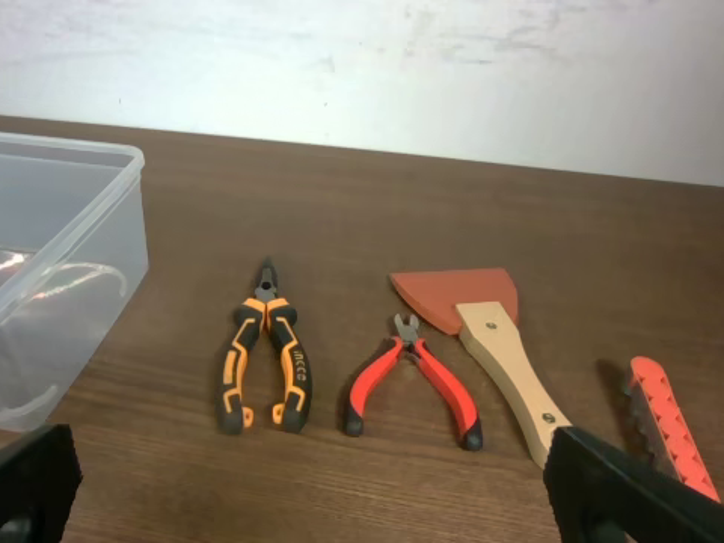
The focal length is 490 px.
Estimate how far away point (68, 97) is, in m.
0.643
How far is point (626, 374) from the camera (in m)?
0.324
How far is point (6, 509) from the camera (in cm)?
7.4
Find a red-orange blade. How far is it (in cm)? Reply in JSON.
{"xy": [433, 291], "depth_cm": 37.2}
